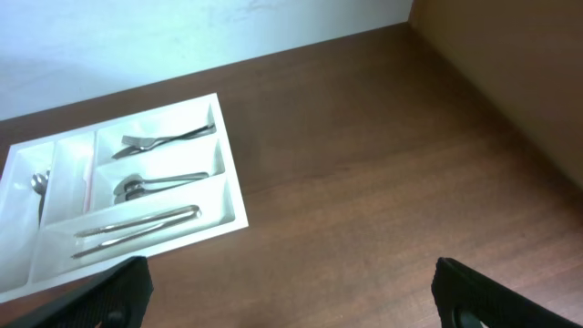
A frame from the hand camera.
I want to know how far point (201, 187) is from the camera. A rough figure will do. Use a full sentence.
The estimated depth of point (201, 187) from the camera is 21 in.

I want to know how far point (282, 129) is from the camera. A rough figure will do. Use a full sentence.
The estimated depth of point (282, 129) from the camera is 26 in.

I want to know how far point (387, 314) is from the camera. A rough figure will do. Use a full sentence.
The estimated depth of point (387, 314) from the camera is 17 in.

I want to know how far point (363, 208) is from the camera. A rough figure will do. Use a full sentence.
The estimated depth of point (363, 208) from the camera is 21 in.

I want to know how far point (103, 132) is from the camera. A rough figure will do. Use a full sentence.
The estimated depth of point (103, 132) from the camera is 25 in.

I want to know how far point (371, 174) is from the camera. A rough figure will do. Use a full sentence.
The estimated depth of point (371, 174) from the camera is 23 in.

